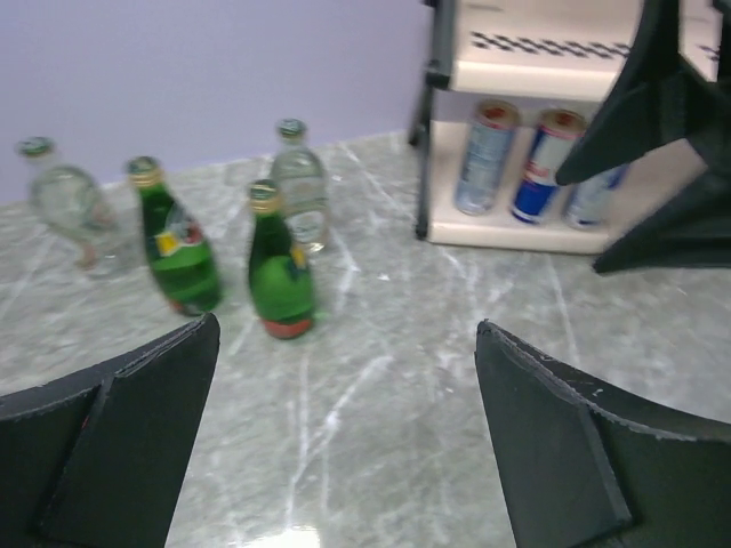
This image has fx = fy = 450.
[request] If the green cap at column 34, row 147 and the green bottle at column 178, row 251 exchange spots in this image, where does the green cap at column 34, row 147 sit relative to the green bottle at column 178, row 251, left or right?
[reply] right
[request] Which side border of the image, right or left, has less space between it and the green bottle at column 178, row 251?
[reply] left
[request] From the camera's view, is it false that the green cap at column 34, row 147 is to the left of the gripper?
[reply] no
